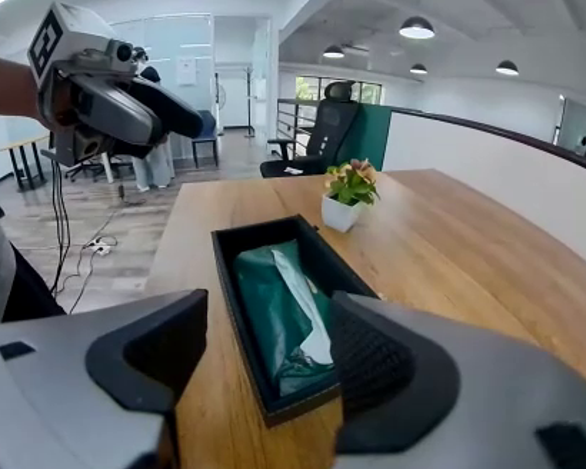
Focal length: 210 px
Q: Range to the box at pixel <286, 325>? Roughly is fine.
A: approximately 0.2 meters
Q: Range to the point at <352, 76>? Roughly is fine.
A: approximately 4.5 meters
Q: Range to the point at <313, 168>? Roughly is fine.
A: approximately 1.6 meters
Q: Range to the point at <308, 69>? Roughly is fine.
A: approximately 4.2 meters
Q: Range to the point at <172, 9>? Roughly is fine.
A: approximately 1.8 meters
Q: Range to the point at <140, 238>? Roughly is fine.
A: approximately 1.5 meters
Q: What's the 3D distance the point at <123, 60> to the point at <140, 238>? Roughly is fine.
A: approximately 1.8 meters
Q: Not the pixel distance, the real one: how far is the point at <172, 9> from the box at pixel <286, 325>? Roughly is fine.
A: approximately 4.1 meters
